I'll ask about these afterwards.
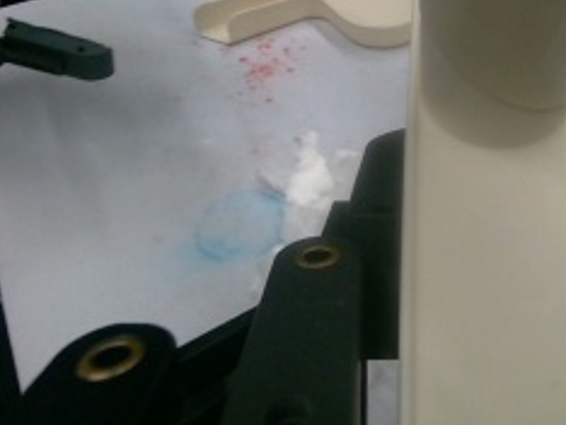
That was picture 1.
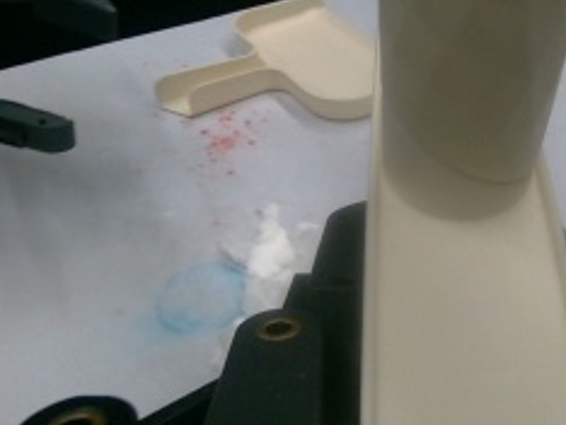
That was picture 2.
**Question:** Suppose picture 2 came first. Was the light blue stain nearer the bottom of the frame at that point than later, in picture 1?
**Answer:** yes

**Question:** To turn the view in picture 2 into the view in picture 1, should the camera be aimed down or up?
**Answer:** down

